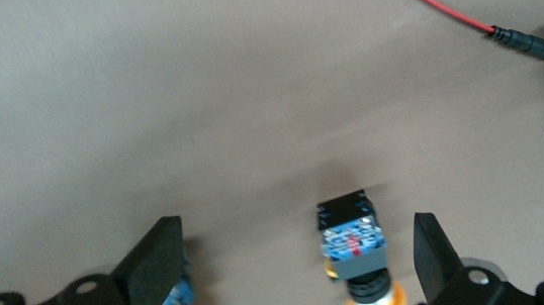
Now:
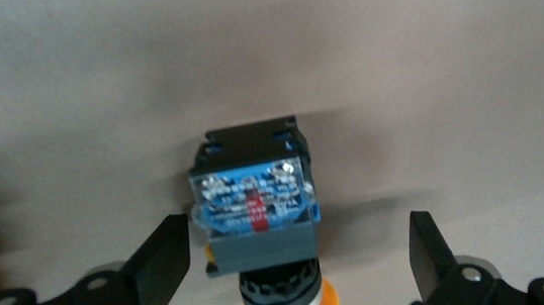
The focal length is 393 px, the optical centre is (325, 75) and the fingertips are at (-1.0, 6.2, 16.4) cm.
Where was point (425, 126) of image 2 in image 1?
[438, 184]
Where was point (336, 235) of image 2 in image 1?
[397, 254]
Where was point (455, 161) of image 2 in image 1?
[461, 202]
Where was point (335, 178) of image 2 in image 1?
[391, 220]
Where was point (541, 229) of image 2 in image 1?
[529, 235]
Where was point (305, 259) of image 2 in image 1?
[381, 268]
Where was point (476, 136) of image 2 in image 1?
[471, 186]
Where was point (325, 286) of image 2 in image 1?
[394, 283]
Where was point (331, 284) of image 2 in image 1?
[397, 283]
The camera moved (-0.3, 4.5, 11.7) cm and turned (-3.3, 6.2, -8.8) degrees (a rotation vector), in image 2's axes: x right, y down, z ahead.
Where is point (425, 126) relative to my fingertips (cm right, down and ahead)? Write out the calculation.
Match in image 1: (438, 184)
Lens distortion: small
Corrected for the turn = (438, 184) rotated by (3.3, -6.2, 8.8) degrees = (377, 170)
Shift in x = 377 - 425 = -48 px
Pixels from centre = 377 - 325 = 52 px
Depth = (focal length · move right - pixels from centre · move ahead) / shift = (393 · (-0.3) - 52 · 11.7) / (-48) = (-117.9 - 608.4) / (-48) = -726.3 / (-48) = 15.1 cm
Right of the camera = (x - centre x) · depth / focal length = (425 - 325) · 15.1 / 393 = 3.8 cm
Down from the camera = (y - centre y) · depth / focal length = (126 - 75) · 15.1 / 393 = 2.0 cm
From the fingertips = (right, down, depth) - fingertips = (3.8, 2.0, 15.1) - (-1.0, 6.2, 16.4) = (4.8, -4.2, -1.3) cm
Between the fingers? no
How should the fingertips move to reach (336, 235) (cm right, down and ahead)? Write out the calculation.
Match in image 1: (397, 254)
Lens distortion: small
Corrected for the turn = (397, 254) rotated by (3.3, -6.2, 8.8) degrees = (327, 231)
Shift in x = 327 - 336 = -9 px, too small to triangulate
Depth ≈ 16.0 cm
Right of the camera = (x - centre x) · depth / focal length = (336 - 325) · 16.0 / 393 = 0.4 cm
Down from the camera = (y - centre y) · depth / focal length = (235 - 75) · 16.0 / 393 = 6.5 cm
From the fingertips = (right, down, depth) - fingertips = (0.4, 6.5, 16.0) - (-1.0, 6.2, 16.4) = (1.4, 0.3, -0.4) cm
Between the fingers? yes
